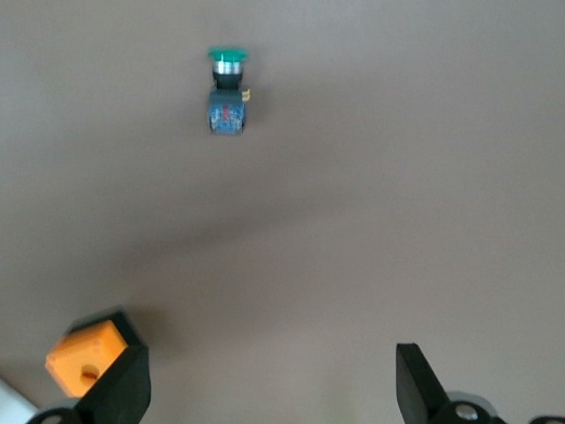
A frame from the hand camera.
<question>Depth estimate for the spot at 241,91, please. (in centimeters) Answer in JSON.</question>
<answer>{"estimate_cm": 42.1}</answer>
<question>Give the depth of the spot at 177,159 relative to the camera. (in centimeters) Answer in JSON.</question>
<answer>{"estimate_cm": 45.9}</answer>
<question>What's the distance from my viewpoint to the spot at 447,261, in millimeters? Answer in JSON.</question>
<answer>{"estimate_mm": 496}</answer>
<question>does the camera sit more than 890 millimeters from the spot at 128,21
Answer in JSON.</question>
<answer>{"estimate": false}</answer>
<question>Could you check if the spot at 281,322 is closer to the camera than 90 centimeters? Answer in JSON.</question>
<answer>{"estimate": true}</answer>
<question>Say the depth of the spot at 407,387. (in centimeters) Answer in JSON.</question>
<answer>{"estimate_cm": 13.5}</answer>
